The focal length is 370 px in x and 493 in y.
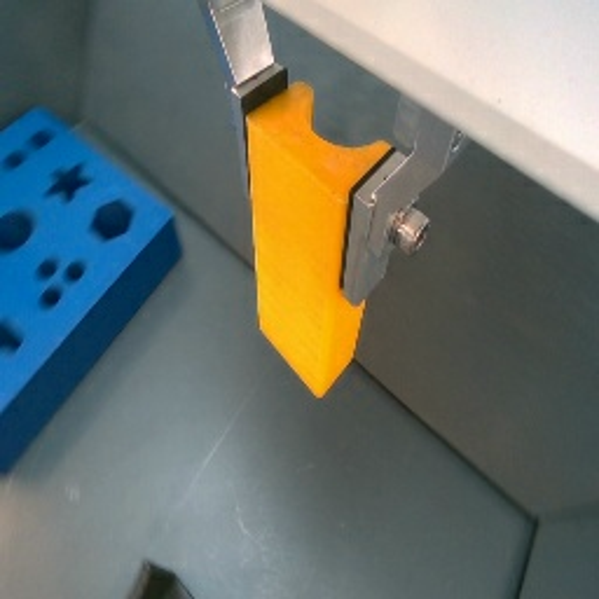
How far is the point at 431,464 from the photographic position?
32.9cm

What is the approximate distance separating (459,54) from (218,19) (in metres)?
0.079

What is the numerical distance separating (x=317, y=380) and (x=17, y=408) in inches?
10.65

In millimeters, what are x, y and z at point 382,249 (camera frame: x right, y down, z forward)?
(29, -12, 116)

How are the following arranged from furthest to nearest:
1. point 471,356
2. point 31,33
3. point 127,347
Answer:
point 31,33
point 127,347
point 471,356

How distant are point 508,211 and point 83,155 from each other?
17.02 inches

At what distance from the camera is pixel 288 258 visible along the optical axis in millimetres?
147

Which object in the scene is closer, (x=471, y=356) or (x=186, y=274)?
(x=471, y=356)

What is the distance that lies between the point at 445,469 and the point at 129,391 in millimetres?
299

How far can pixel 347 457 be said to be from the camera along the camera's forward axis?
329 mm

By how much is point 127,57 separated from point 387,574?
515mm

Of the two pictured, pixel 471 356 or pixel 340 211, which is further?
pixel 471 356

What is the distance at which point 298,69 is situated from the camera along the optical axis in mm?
359

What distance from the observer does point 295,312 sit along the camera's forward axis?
0.162 m

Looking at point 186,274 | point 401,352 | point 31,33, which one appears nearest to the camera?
point 401,352

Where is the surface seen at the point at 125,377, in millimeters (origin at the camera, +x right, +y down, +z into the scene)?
(-163, 57, 354)

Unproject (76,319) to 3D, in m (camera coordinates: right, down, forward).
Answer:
(-0.192, 0.013, 0.322)

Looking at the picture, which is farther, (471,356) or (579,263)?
(471,356)

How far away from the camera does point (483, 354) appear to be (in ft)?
1.012

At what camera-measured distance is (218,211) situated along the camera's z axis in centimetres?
41.8

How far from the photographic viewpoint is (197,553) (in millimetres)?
293

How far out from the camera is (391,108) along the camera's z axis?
32.4cm

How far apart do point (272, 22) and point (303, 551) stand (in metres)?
0.373
